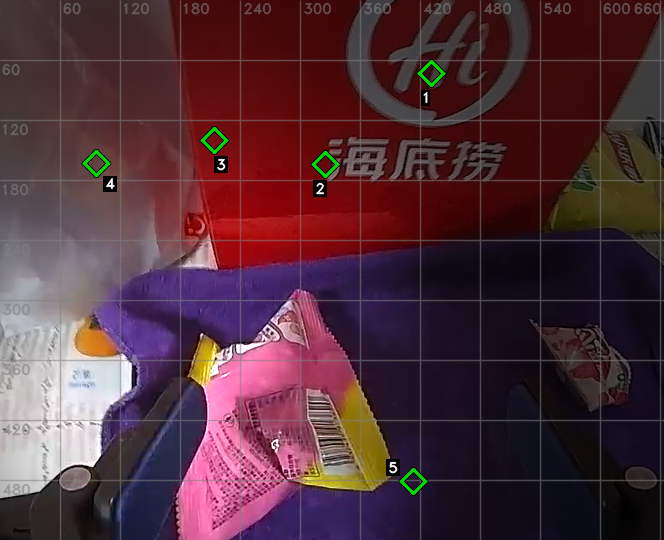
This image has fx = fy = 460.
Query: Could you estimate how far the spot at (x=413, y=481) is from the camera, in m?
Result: Approx. 0.21 metres
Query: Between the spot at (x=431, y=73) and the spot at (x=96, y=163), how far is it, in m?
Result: Approx. 0.16 metres
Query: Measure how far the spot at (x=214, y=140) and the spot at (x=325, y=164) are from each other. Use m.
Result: Approx. 0.06 metres
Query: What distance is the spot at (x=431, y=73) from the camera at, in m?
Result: Approx. 0.19 metres
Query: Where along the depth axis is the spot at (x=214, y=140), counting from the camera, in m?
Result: Approx. 0.20 metres
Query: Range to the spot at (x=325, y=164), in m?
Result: Approx. 0.23 metres
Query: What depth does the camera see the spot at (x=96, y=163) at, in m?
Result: Approx. 0.20 metres
